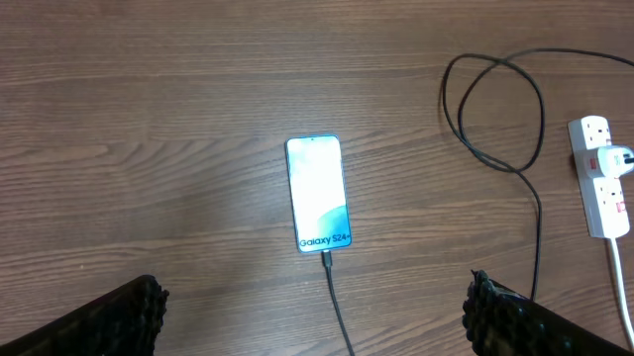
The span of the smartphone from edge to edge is 7.5 cm.
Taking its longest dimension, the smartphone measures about 15.6 cm.
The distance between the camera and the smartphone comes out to 44.1 cm.
